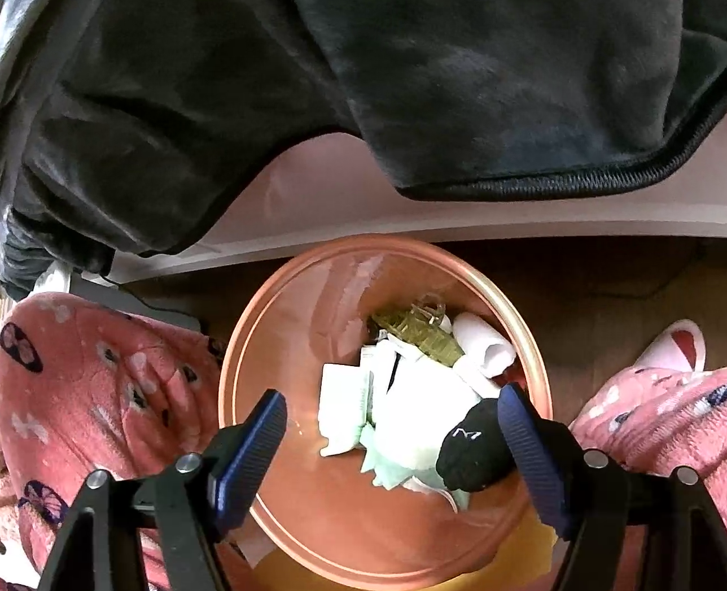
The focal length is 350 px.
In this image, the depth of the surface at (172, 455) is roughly 241 mm.
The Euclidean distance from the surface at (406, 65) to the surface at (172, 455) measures 310 mm.
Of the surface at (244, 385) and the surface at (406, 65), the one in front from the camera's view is the surface at (406, 65).
